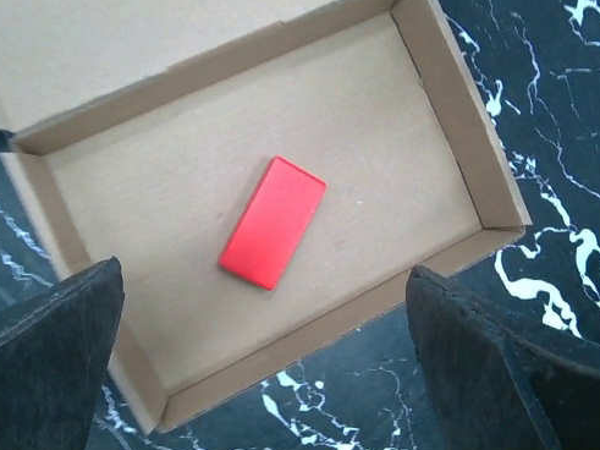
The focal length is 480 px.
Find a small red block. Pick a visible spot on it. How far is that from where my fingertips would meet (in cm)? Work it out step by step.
Where the fingertips would meet: at (261, 277), depth ≈ 14.9 cm
Small red block: at (260, 246), depth ≈ 22.3 cm
Forward = object depth - fingertip depth = 22.3 - 14.9 = 7.4 cm
Right of the fingertips ≈ -0.1 cm
Down from the fingertips ≈ -0.5 cm
Straight-line distance = sqrt(forward^2 + right^2 + down^2) = sqrt(7.4^2 + (-0.1)^2 + (-0.5)^2) = 7.4 cm
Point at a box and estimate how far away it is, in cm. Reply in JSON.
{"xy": [291, 47], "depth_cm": 23.8}
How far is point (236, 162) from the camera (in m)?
0.237
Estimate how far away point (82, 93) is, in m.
0.194
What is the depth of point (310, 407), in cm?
24.5
